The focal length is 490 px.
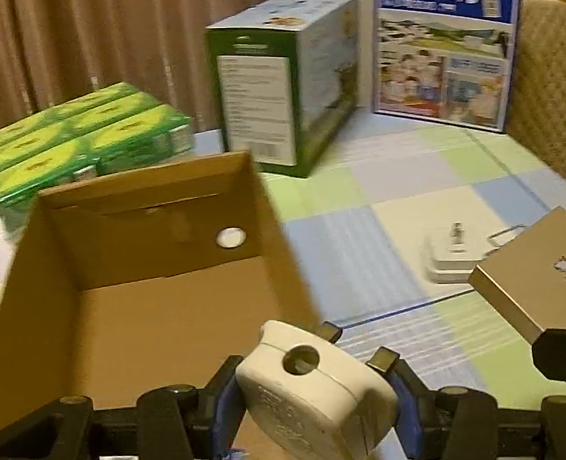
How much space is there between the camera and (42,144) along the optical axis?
1.910 ft

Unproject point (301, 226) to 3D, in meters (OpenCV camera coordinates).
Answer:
(0.022, -0.005, 0.568)

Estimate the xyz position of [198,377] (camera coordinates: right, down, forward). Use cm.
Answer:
(-7.3, 12.5, 40.1)

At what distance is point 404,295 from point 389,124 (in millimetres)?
392

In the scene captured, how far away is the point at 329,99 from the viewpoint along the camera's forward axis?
26.87 inches

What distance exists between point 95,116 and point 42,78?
0.876 meters

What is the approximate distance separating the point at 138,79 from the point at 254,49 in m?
1.082

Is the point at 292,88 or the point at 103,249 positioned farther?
the point at 292,88

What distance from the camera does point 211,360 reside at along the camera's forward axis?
416 mm

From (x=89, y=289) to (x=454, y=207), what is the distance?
0.437 metres

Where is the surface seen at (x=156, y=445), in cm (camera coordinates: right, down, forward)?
(-2.3, 3.8, 7.8)

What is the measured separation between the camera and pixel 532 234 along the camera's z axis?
7.63 inches

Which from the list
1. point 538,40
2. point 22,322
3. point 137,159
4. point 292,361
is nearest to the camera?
point 292,361

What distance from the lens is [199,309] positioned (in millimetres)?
469

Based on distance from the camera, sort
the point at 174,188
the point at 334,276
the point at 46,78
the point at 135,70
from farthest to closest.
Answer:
the point at 135,70 → the point at 46,78 → the point at 334,276 → the point at 174,188

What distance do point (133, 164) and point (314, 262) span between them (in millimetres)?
251

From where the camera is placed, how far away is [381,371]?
0.411ft

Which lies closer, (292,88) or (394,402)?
(394,402)

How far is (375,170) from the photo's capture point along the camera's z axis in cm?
65.8

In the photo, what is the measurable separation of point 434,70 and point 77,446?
75.7 centimetres

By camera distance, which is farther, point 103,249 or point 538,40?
point 538,40

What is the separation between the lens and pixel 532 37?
77.5cm

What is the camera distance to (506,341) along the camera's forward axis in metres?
0.406
